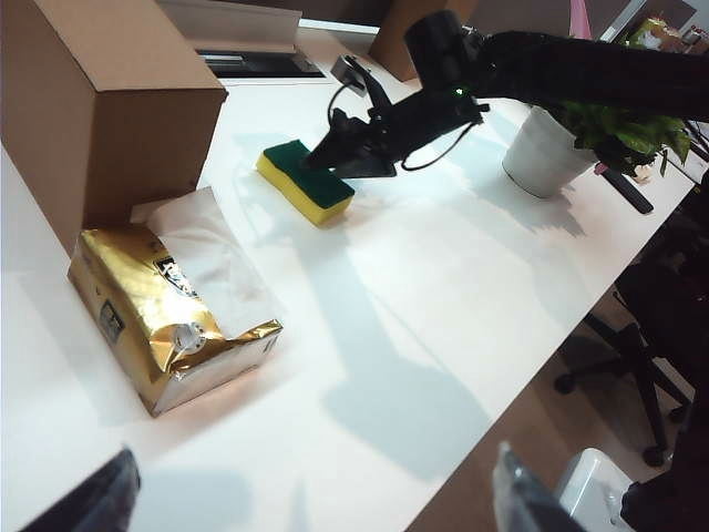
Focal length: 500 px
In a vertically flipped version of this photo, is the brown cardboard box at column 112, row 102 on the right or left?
Left.
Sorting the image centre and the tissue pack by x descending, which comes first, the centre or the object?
The centre.
